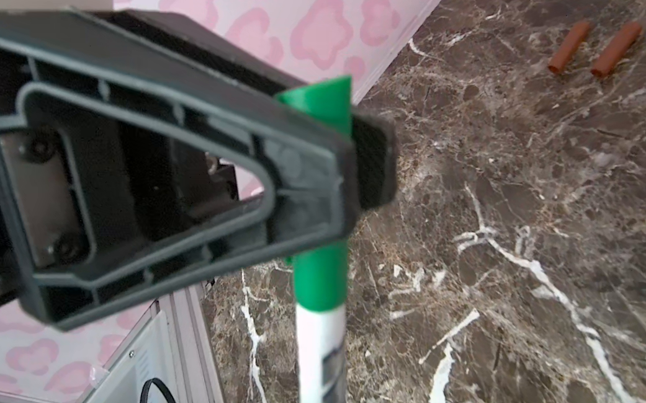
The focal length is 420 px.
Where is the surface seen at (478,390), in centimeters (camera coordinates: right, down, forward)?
(10.1, 11.5, 28.6)

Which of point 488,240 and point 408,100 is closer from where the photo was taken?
point 488,240

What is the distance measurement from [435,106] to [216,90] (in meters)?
0.381

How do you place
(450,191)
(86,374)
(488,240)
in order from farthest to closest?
(86,374), (450,191), (488,240)

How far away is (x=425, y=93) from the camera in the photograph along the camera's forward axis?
1.442ft

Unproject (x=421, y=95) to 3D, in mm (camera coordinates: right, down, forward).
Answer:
(103, -106, 442)

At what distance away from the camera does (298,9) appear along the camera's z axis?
0.509m

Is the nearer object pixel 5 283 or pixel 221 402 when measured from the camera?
pixel 5 283

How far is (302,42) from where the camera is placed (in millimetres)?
530

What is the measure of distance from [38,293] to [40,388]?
647mm

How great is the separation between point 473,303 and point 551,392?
68 millimetres

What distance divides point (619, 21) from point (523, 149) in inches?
4.74

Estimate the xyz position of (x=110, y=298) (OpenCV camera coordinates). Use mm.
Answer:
(-47, 20, 92)

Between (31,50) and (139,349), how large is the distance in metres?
0.582

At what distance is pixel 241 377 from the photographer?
1.424ft

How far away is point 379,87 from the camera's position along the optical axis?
492 millimetres

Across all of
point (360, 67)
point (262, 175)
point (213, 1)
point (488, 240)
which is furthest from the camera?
point (360, 67)

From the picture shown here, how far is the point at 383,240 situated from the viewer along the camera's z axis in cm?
39.0

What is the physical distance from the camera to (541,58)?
36.4 cm

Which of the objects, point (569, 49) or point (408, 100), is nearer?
point (569, 49)

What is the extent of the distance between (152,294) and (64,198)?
31 mm

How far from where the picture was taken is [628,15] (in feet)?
1.080

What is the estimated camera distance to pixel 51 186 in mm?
91
